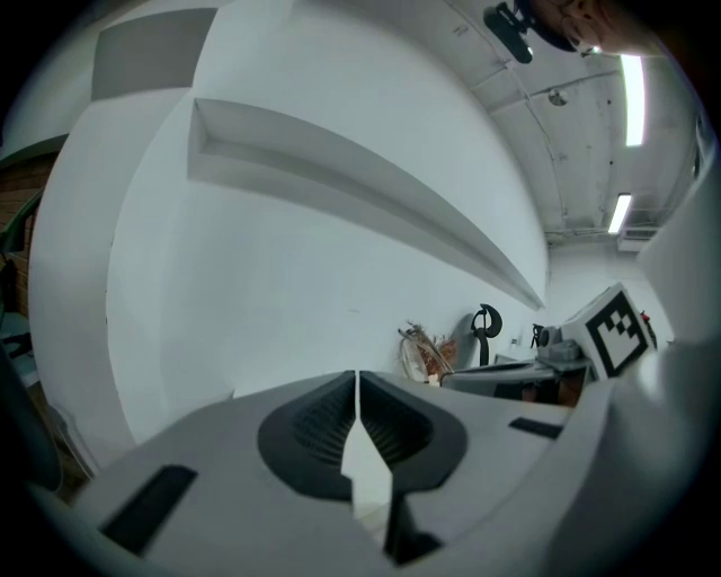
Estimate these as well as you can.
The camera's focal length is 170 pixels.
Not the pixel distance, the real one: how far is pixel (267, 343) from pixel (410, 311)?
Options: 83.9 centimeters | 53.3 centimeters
53.3 centimeters
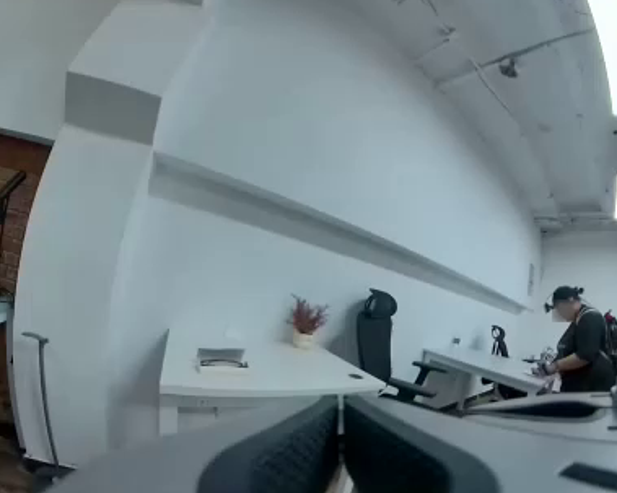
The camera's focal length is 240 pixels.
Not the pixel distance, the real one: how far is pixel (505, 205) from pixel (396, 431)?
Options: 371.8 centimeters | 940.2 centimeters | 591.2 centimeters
371.8 centimeters
